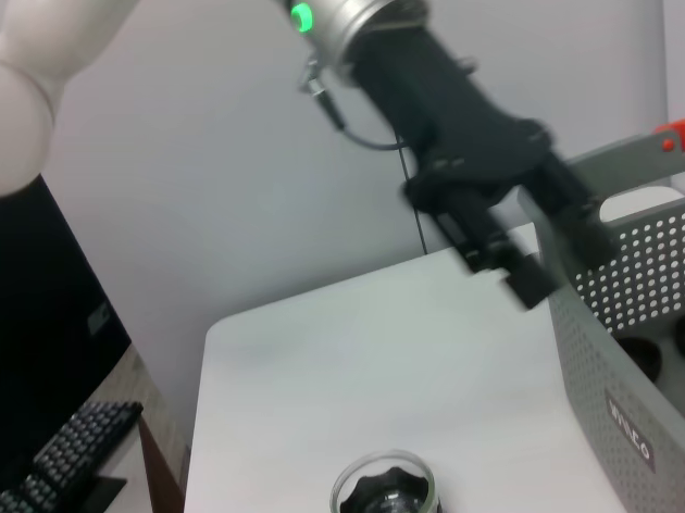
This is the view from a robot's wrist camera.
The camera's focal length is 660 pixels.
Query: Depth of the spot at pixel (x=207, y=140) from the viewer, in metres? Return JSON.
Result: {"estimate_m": 0.75}
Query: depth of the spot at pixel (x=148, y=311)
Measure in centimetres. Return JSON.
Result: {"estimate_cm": 85}
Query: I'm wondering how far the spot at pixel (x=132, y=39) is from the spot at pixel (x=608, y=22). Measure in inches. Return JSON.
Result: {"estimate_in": 20}
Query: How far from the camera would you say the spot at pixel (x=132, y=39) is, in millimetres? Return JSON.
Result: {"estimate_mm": 690}
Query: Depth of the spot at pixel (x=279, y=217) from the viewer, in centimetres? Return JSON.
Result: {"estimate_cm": 80}
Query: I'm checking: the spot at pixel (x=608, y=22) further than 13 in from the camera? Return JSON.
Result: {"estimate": true}
